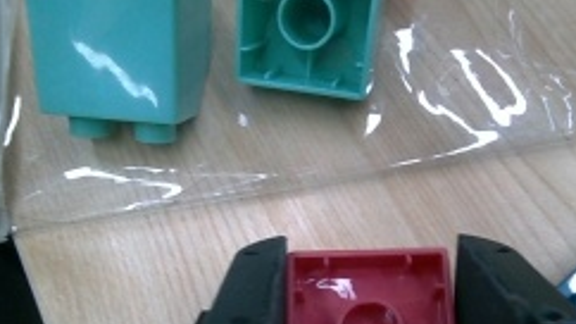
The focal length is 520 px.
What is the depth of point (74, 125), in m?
0.120
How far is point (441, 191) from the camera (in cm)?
12.0
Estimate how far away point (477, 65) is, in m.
0.132
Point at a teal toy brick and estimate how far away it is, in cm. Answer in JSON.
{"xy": [120, 29], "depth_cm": 10.7}
